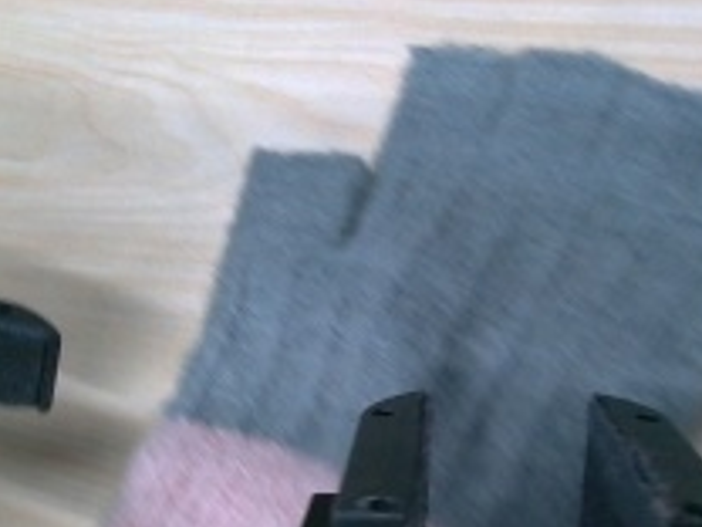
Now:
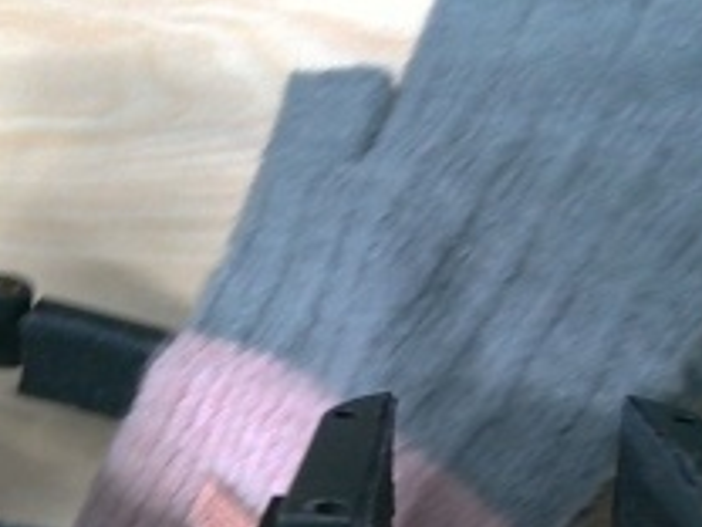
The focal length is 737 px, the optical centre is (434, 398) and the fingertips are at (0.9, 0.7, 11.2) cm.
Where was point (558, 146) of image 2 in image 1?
[543, 247]
